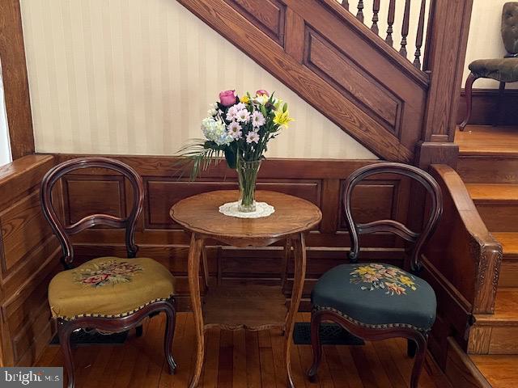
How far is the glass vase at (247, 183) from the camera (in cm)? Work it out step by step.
Opposite edges: (250, 161), (243, 212)
Physical size ≈ 22.9 cm
Size in the image = sqrt((250 - 243)^2 + (212 - 161)^2) = 51 px
Focal length ≈ 460 px
Depth = focal length * physical size / size in the image = 460 * 22.9 / 51 = 206.5 cm
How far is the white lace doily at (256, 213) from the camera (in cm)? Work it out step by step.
Opposite edges: (218, 209), (275, 210)
Physical size ≈ 25.4 cm
Size in the image = sqrt((275 - 218)^2 + (210 - 209)^2) = 57 px
Depth = focal length * physical size / size in the image = 460 * 25.4 / 57 = 205.0 cm
